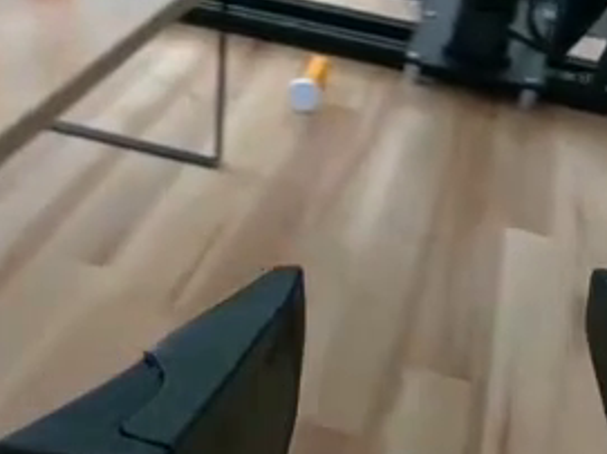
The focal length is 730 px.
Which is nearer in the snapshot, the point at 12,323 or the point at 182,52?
the point at 12,323

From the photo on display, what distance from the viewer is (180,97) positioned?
59.3 centimetres

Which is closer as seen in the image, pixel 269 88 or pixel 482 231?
pixel 482 231

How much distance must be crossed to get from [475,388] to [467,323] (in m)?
0.046

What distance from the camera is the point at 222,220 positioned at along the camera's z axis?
1.552ft

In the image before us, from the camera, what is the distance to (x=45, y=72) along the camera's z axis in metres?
0.308

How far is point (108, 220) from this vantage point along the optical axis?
0.466 metres

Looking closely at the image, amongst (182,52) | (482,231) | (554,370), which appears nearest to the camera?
(554,370)

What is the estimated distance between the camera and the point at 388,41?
0.676m

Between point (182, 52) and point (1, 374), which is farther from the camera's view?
point (182, 52)

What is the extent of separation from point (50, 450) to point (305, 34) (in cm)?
64.9

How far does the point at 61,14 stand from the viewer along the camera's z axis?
0.355m

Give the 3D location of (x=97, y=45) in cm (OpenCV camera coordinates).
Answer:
(-9.1, -8.1, 33.2)

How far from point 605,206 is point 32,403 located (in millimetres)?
393

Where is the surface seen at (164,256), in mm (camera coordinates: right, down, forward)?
(-80, 17, 445)

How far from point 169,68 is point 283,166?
171mm

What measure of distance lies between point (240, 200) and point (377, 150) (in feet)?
0.397

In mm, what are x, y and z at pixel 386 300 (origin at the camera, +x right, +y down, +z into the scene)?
(50, 43, 426)

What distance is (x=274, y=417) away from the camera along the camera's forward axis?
0.089 meters

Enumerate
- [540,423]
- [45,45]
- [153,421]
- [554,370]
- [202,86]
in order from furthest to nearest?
[202,86], [554,370], [540,423], [45,45], [153,421]

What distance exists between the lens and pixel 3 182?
1.605 ft

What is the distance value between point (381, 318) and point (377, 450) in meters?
0.086

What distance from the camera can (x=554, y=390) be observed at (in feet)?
1.245
